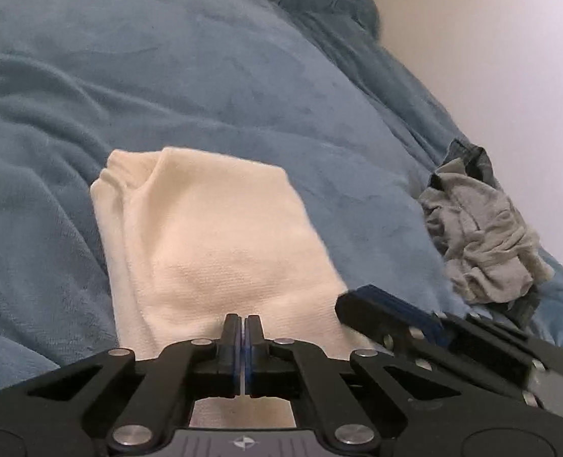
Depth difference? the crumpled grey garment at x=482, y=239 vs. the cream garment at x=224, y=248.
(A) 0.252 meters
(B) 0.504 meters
A
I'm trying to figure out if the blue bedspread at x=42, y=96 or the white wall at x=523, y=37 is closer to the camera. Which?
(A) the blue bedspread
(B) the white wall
A
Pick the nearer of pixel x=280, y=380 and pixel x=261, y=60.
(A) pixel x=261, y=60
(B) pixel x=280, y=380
B
